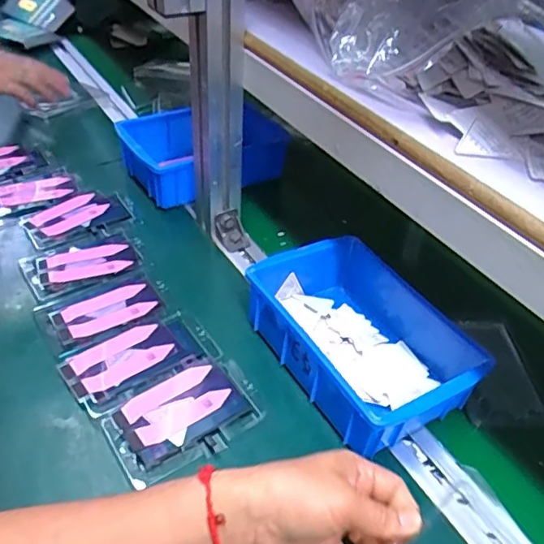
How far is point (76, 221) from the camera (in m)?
0.665
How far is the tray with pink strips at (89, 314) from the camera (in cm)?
55.6
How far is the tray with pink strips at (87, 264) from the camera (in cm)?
60.6
